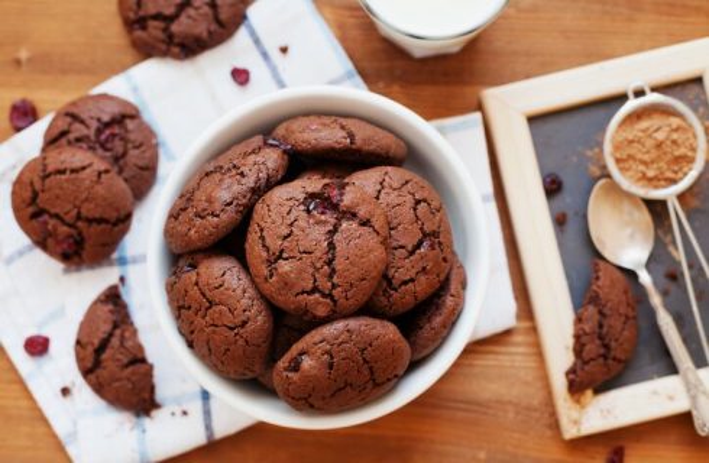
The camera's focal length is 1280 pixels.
[request] Which is at a greater distance from the camera, the spot at pixel (498, 317) or the white bowl rim? Answer in JSON.
[reply] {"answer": "spot at pixel (498, 317)"}
[request] Estimate the distance between the camera and the white ceramic bowl at (420, 162). In m, please. Answer in JSON.
[reply] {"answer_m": 0.655}
[request] How far into the scene is the chocolate cookie at (408, 238), counting from the camera, in m? Answer in JSON.
[reply] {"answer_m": 0.603}
[request] Length of the straight line joining the white bowl rim at (439, 355) and the chocolate cookie at (408, 238), in m? Answer in JSON.
[reply] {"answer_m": 0.061}
[request] Determine the distance from the spot at pixel (439, 346) to the white ceramic bowl at (420, 162). In m, please. Answer in JSON.
[reply] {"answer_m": 0.097}
[request] is the camera less than 0.36 m away from the spot at pixel (229, 365)
Answer in JSON.
[reply] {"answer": false}
